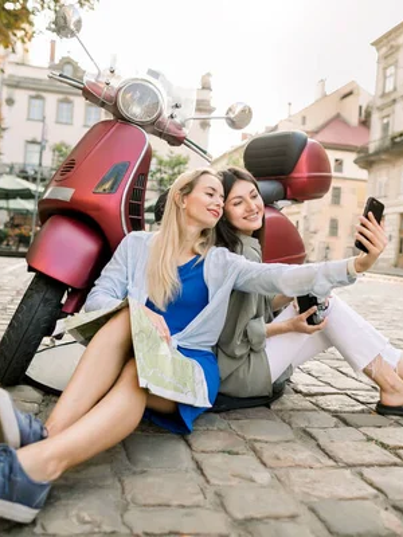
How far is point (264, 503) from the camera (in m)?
1.600
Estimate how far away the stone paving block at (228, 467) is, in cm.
184.6
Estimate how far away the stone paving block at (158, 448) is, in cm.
196.6
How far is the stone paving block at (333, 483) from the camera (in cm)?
176.2
